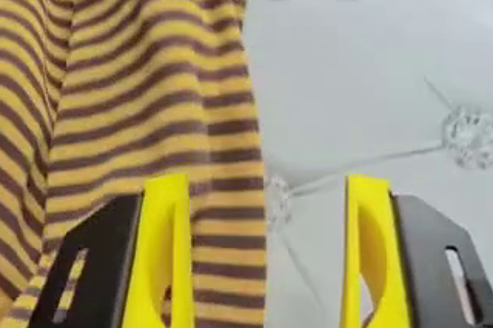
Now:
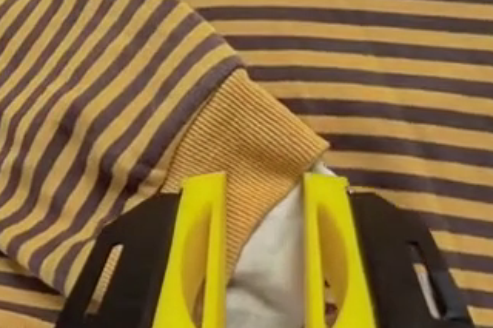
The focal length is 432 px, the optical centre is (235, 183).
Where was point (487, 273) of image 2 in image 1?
out of view
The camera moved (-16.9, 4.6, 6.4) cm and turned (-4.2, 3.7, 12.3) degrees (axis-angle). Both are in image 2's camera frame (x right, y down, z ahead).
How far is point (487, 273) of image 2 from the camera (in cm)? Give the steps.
In image 1: out of view, so can't triangulate
Estimated depth ≈ 16.5 cm
